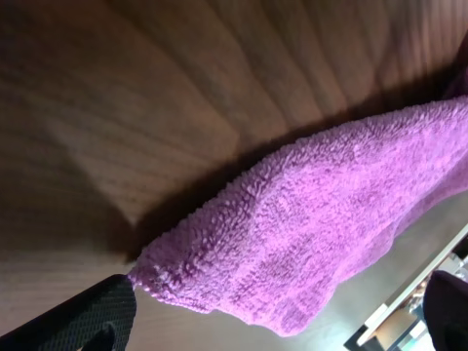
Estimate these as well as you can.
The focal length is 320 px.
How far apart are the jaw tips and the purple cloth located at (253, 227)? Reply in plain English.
About 27 mm from the purple cloth located at (253, 227).
